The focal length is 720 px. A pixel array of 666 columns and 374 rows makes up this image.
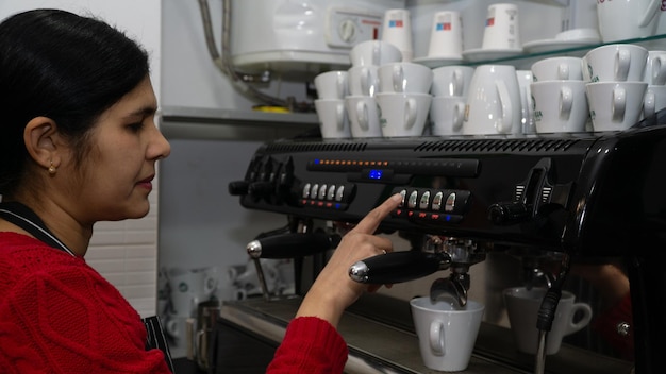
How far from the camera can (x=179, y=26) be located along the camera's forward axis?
164 centimetres

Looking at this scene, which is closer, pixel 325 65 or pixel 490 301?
pixel 490 301

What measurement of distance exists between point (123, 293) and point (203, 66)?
632 mm

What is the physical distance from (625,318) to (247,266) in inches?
42.5

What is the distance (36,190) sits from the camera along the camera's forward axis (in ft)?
2.42

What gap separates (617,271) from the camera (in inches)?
33.7

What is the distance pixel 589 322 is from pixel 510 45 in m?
0.45

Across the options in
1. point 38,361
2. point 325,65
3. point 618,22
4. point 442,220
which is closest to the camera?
point 38,361

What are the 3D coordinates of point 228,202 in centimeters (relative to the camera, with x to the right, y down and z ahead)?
(-26, 4, 175)

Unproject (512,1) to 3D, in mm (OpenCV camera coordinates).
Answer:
(321, -332, 1284)

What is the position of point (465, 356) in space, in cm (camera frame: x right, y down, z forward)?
(15, 20, 83)

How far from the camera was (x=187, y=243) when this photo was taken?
1.70 m

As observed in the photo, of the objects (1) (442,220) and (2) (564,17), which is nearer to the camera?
(1) (442,220)

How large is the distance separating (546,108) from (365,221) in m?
0.25

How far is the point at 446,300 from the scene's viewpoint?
867 millimetres

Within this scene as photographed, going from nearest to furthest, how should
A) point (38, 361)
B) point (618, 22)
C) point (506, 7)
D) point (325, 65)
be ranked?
point (38, 361) < point (618, 22) < point (506, 7) < point (325, 65)

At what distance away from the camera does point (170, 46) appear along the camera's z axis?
1.63m

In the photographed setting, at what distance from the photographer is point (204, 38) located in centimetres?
167

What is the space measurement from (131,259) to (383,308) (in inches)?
17.9

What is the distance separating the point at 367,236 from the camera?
79 cm

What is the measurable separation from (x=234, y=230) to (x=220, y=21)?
1.64ft

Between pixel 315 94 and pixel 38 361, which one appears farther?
pixel 315 94

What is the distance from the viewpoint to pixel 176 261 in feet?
5.51
